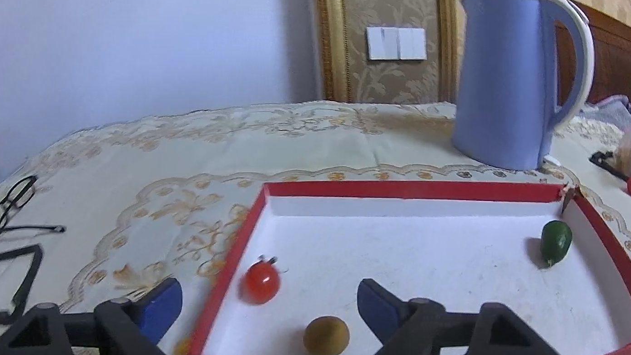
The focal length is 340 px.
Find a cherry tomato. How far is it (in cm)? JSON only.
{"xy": [259, 283], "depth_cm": 22.3}
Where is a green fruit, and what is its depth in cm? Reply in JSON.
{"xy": [555, 242], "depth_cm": 20.0}
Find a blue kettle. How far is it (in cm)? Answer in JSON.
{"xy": [507, 77], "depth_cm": 31.2}
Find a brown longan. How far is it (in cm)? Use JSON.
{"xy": [325, 338], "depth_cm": 17.4}
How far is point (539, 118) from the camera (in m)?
0.31
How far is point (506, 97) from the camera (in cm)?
32.2
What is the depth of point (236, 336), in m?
0.21
